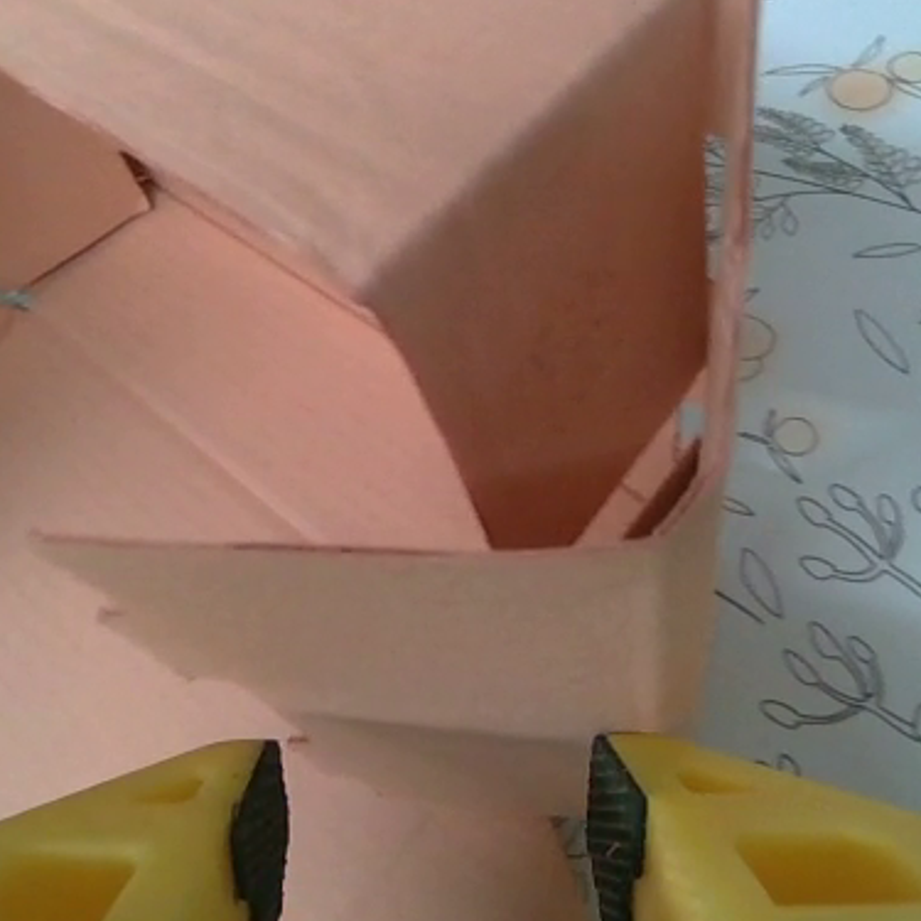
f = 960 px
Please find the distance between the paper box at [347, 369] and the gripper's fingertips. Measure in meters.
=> 0.101 m
